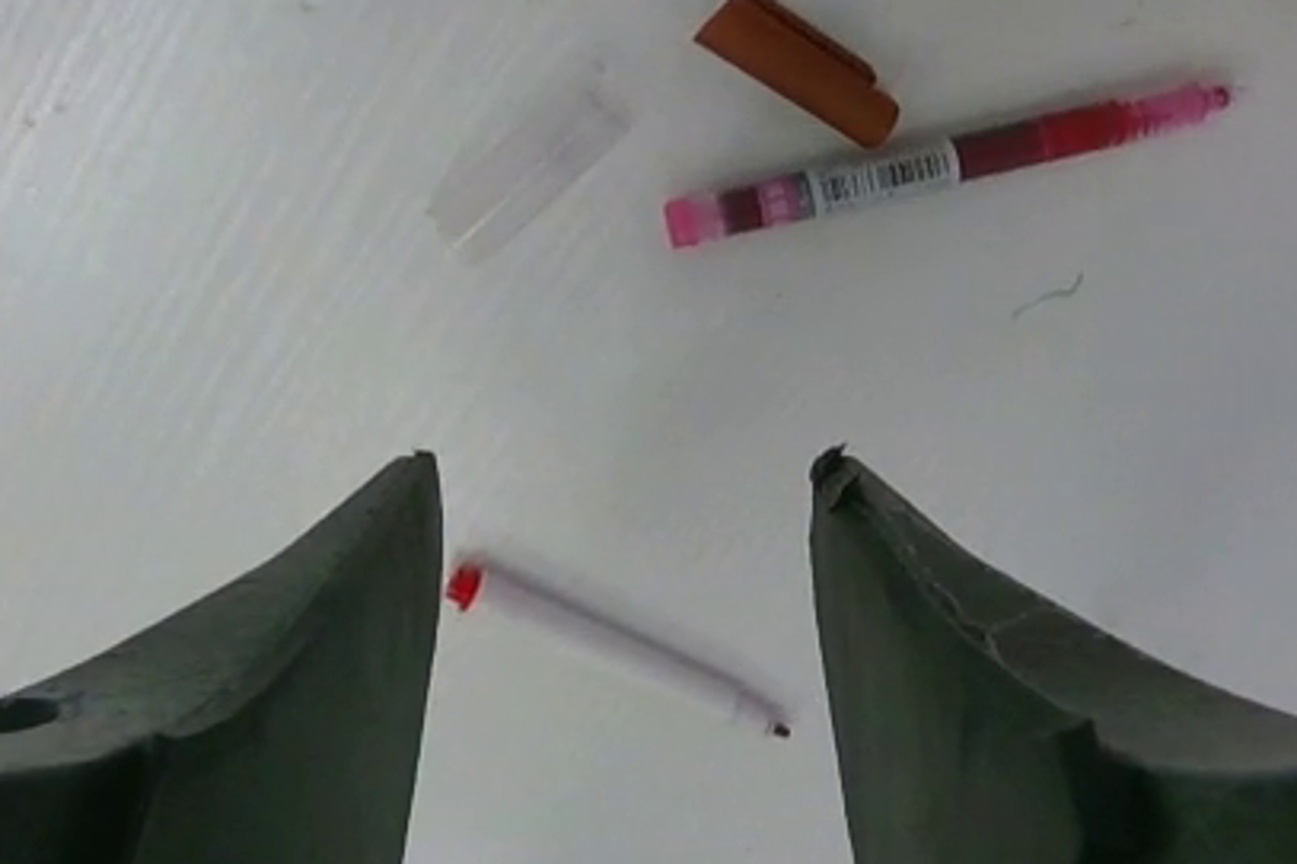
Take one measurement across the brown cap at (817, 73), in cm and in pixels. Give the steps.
True size ≈ 4.1 cm
Opposite edges: (717, 10), (895, 123)
Apparent size = √((895 − 717)² + (123 − 10)²) = 211 px
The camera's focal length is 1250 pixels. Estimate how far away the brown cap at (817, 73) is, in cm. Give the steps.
Distance = focal length × true size ÷ apparent size = 1250 × 4.1 ÷ 211 = 24.3 cm
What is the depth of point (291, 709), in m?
0.08
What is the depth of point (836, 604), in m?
0.13
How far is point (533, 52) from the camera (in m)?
0.24
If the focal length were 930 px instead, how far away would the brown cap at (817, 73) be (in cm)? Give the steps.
Distance = focal length × true size ÷ apparent size = 930 × 4.1 ÷ 211 = 18.1 cm
